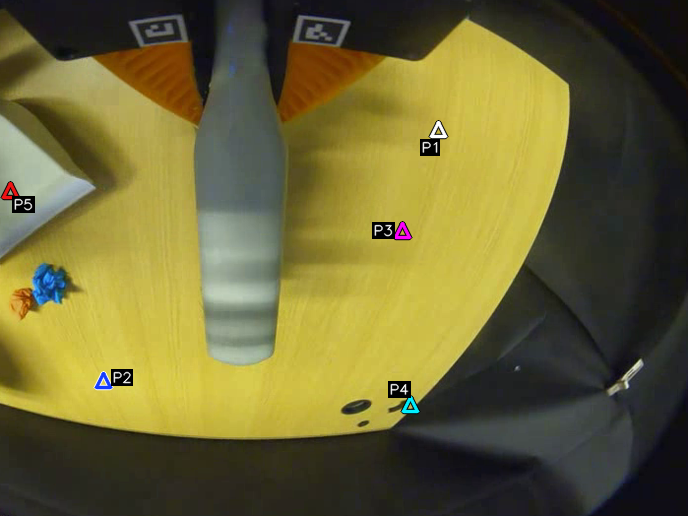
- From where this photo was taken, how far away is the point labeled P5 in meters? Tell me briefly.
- Depth: 0.140 metres.
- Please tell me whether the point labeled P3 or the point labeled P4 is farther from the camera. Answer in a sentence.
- My answer is the point labeled P4.
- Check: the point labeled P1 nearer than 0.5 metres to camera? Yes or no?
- yes
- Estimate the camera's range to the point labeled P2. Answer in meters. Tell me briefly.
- Maybe 0.312 metres.
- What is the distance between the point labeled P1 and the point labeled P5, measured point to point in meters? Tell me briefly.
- 0.377 metres
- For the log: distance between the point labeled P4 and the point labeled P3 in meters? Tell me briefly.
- Around 0.437 metres.
